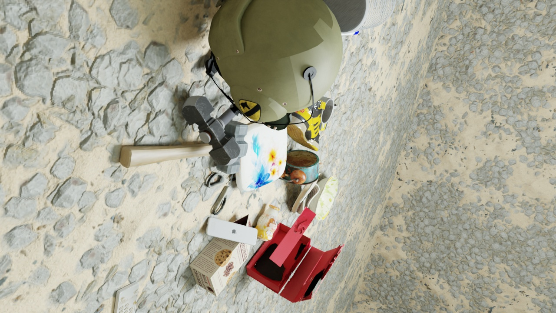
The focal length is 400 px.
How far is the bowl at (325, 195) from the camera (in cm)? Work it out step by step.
Edge pixels: (333, 176), (317, 219)
Physical size across the view ≈ 18.7 cm
Size in pixels = √((333 - 317)² + (219 - 176)²) = 46 px
Depth = focal length · physical size / size in pixels = 400 · 18.7 / 46 = 162.6 cm
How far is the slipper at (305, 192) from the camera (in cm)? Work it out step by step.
Edge pixels: (318, 176), (291, 211)
Physical size across the view ≈ 15.1 cm
Size in pixels = √((318 - 291)² + (211 - 176)²) = 44 px
Depth = focal length · physical size / size in pixels = 400 · 15.1 / 44 = 137.3 cm
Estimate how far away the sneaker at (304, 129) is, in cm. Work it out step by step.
Edge pixels: (320, 101), (312, 150)
Physical size across the view ≈ 14.8 cm
Size in pixels = √((320 - 312)² + (150 - 101)²) = 50 px
Depth = focal length · physical size / size in pixels = 400 · 14.8 / 50 = 118.4 cm
